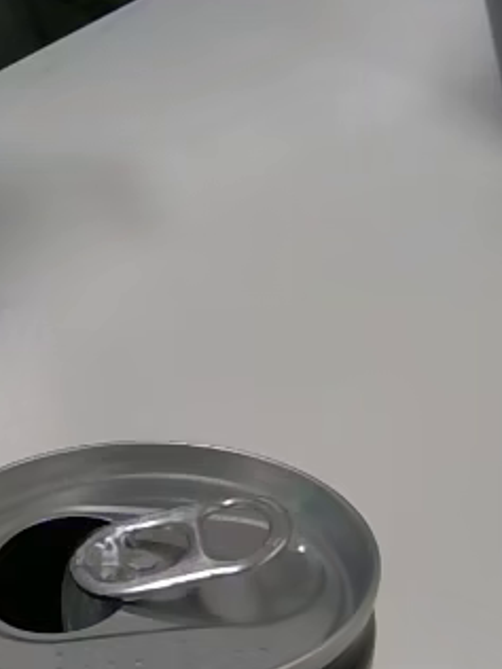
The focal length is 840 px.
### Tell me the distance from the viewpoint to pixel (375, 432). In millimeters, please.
330 millimeters

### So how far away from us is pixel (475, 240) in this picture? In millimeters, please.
413 millimeters

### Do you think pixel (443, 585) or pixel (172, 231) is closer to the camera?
pixel (443, 585)

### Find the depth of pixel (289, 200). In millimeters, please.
497 millimeters

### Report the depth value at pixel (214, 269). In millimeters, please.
461 millimeters

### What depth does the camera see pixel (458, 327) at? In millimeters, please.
368 millimeters

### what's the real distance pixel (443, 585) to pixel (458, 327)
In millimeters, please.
132 millimeters

